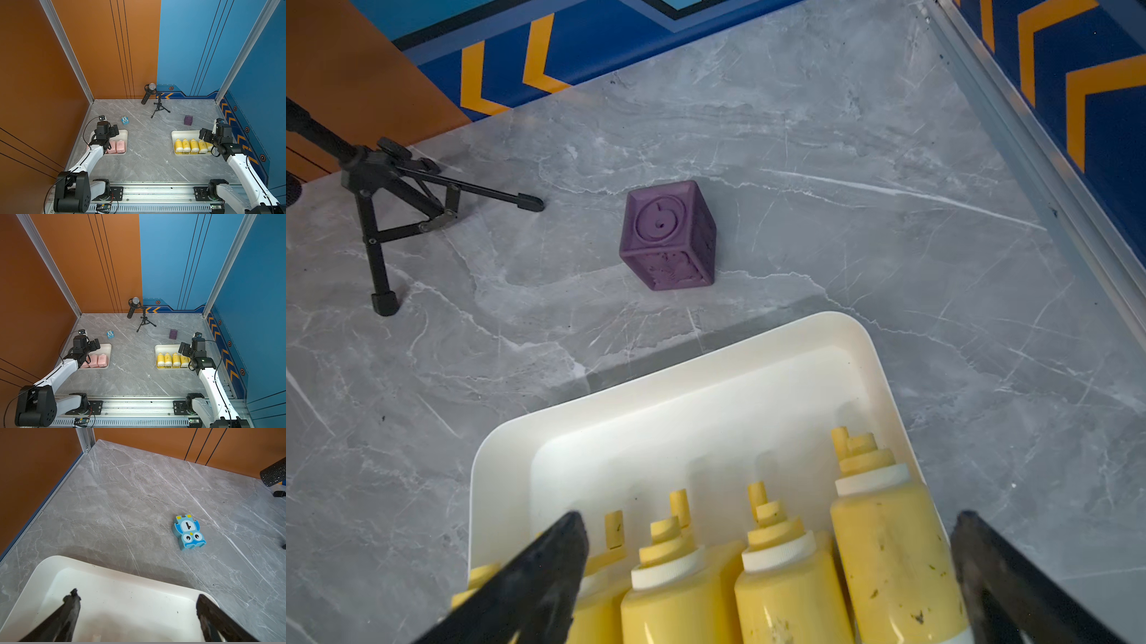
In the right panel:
**Alignment to the purple cube seen at (669, 235), two components please: lateral and vertical.
Options: right by 7.3 centimetres, then down by 2.1 centimetres | left by 7.3 centimetres, then up by 2.1 centimetres | right by 7.3 centimetres, then up by 2.1 centimetres | left by 7.3 centimetres, then down by 2.1 centimetres**
left by 7.3 centimetres, then up by 2.1 centimetres

**Would a 8.3 centimetres advance of the TCP along its approach vector fall short of the purple cube seen at (669, 235)?
Options: No | Yes**
Yes

